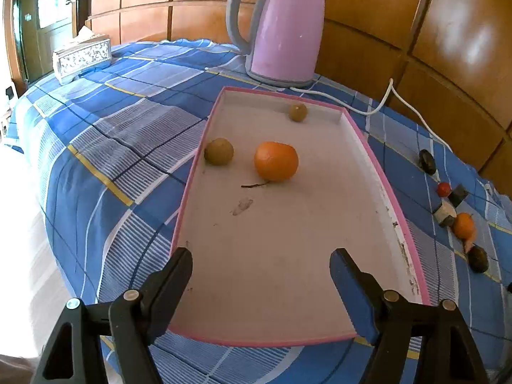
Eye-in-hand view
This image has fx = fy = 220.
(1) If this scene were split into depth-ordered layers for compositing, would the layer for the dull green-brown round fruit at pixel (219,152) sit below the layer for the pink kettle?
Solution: no
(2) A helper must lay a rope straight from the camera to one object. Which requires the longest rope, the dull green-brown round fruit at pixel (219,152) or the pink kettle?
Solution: the pink kettle
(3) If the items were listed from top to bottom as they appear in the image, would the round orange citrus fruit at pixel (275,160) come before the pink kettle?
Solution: no
